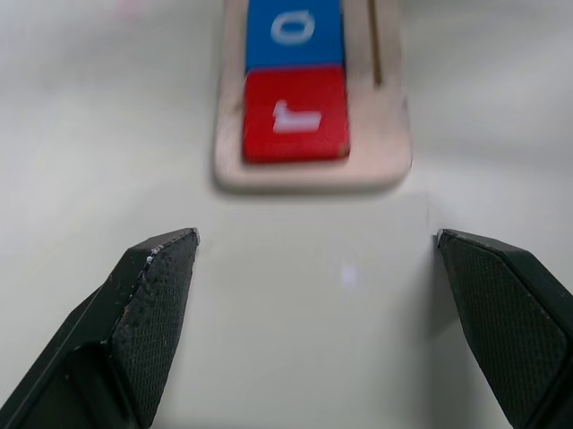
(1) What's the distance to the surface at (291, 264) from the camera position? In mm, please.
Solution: About 102 millimetres.
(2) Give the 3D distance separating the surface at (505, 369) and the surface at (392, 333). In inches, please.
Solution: About 1.2 inches.
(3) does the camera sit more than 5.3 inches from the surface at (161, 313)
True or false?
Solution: False.
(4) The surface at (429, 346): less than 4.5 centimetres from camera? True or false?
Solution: False.
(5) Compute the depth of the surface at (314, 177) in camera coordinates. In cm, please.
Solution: About 10.5 centimetres.
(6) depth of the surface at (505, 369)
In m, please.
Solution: About 0.070 metres.
